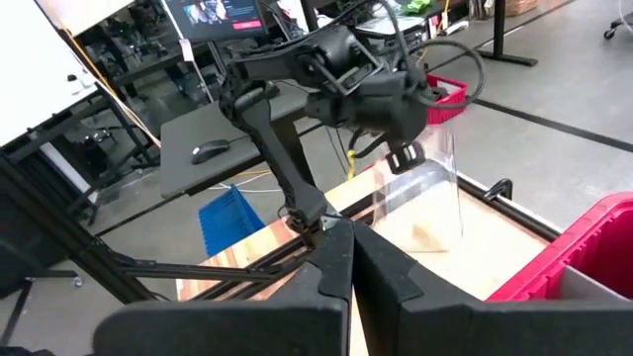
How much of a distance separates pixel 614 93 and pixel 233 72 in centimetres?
273.7

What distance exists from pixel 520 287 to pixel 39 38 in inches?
116.89

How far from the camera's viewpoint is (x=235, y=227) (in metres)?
1.311

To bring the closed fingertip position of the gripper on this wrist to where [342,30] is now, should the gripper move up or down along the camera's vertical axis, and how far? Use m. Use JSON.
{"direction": "up", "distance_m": 0.198}

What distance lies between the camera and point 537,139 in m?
2.033

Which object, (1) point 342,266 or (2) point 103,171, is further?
(2) point 103,171

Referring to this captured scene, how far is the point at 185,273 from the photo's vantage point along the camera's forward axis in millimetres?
616

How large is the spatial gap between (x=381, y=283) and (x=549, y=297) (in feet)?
1.410

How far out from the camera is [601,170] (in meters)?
1.707

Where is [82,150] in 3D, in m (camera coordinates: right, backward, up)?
(-2.382, -3.168, 0.284)

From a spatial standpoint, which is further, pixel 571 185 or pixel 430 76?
pixel 430 76

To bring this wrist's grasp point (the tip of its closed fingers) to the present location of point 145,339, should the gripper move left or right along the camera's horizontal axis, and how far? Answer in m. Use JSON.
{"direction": "left", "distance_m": 0.031}

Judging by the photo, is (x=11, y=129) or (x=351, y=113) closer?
(x=351, y=113)

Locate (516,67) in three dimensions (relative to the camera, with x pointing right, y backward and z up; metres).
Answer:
(1.731, -2.822, 0.989)

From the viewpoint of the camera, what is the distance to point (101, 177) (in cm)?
311.9

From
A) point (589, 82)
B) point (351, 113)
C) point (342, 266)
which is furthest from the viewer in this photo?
point (589, 82)

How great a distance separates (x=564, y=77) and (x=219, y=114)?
2.668 metres

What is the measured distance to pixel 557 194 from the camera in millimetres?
1669

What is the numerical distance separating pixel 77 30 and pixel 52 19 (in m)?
0.143

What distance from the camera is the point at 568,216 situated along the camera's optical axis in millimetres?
1553

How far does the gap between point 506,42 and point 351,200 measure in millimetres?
3394

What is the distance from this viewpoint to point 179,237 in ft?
7.464

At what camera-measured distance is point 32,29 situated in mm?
2105

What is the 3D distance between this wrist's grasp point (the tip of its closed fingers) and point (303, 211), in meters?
0.564

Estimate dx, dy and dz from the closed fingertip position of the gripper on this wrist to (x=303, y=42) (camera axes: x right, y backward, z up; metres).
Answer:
(-0.032, -0.272, 0.182)

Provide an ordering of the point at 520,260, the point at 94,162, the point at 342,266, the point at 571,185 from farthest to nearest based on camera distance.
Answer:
the point at 94,162
the point at 571,185
the point at 520,260
the point at 342,266

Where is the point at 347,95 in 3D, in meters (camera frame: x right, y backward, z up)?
(0.031, -0.376, 0.098)
